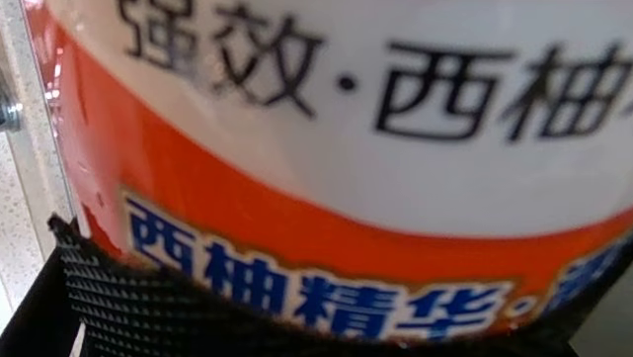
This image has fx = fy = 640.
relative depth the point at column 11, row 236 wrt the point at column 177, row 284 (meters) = 0.480
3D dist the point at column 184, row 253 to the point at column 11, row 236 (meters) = 0.551
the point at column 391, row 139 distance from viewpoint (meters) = 0.051
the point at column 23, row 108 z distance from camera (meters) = 0.402
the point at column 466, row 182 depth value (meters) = 0.054
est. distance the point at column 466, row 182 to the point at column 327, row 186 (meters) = 0.011
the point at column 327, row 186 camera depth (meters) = 0.054
